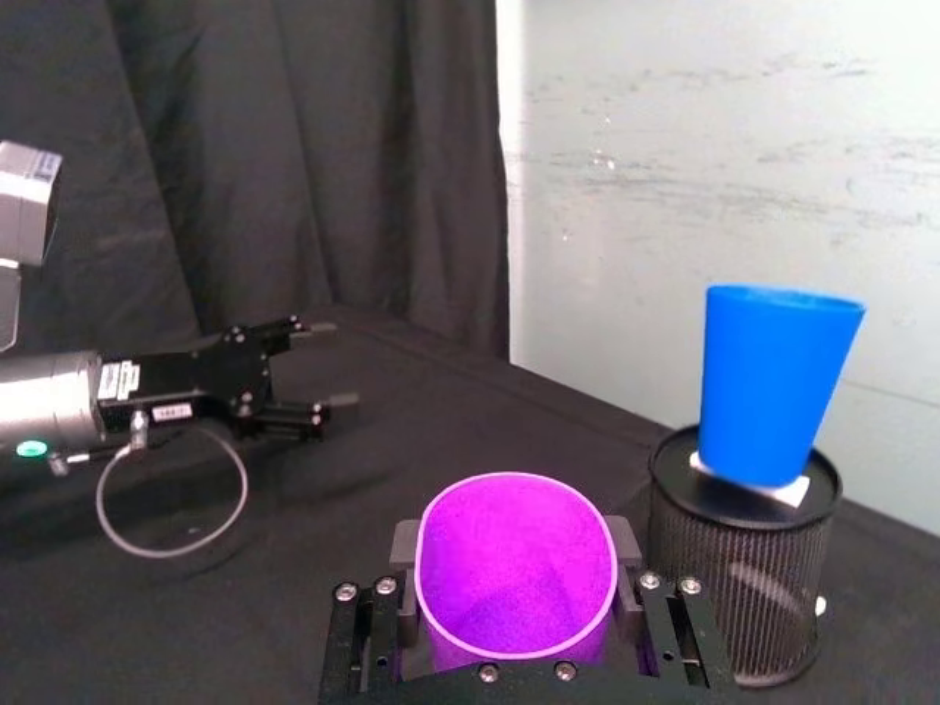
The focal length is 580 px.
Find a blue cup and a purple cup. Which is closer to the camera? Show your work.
Blue cup: at (779, 344), depth ≈ 22.9 cm
Purple cup: at (517, 557), depth ≈ 16.9 cm
Comparison: 16.9 < 22.9
Closer to the camera: purple cup
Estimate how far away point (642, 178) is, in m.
0.780
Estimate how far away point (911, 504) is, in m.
0.642
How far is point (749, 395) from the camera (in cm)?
24.1
